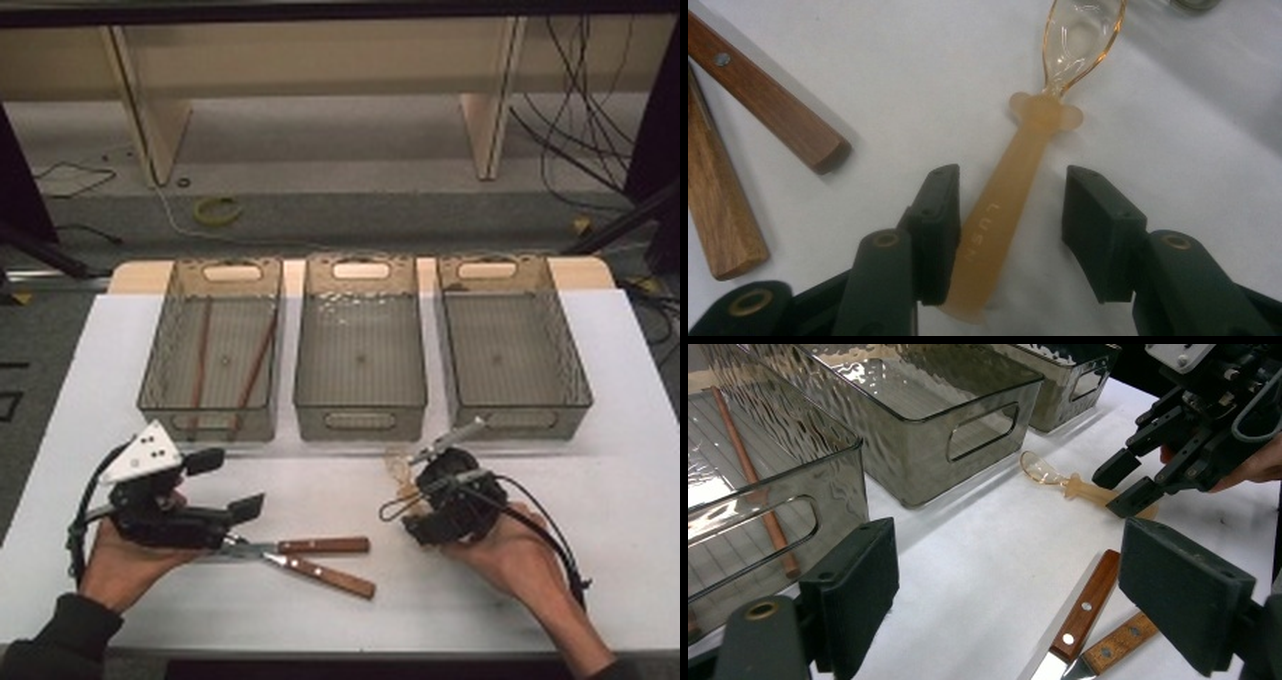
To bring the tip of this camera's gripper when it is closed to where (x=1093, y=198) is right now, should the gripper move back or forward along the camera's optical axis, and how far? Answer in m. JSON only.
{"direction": "back", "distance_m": 0.037}

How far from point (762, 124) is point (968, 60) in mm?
84

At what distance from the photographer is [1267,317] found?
54mm

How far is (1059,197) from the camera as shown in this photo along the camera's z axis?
11.2 centimetres

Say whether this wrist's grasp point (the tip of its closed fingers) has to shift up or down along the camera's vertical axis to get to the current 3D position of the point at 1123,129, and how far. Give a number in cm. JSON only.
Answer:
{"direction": "up", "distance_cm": 2.1}

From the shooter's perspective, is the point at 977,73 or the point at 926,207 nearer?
the point at 926,207

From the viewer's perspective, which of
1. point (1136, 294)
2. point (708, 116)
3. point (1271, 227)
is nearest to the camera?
point (1136, 294)

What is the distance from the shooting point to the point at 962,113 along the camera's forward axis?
0.121 metres

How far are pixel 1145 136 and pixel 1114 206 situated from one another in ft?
0.183

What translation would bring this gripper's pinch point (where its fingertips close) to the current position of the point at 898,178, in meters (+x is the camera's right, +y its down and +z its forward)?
(-0.042, -0.002, 0.006)

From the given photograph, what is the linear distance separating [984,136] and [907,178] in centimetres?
3.4

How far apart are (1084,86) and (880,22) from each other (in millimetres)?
91

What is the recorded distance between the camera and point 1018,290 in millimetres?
107

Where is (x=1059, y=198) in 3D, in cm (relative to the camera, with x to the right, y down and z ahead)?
(2.8, 1.1, 11.2)

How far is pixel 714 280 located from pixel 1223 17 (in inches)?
8.75

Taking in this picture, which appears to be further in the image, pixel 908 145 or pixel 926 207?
pixel 908 145

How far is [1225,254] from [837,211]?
0.141 meters

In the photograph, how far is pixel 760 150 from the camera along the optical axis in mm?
125

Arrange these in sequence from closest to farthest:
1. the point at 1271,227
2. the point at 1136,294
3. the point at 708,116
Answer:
the point at 1136,294
the point at 1271,227
the point at 708,116

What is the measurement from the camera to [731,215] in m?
0.110

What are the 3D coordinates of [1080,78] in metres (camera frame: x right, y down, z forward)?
(0.038, -0.035, 0.119)

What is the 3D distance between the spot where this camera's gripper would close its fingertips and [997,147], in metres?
0.016

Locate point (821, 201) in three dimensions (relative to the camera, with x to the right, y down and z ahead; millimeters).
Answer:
(-64, 13, 119)

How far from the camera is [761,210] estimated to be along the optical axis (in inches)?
4.72

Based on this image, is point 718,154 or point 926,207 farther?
point 718,154

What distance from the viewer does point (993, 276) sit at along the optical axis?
93 mm

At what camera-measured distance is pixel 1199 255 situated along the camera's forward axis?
0.197ft
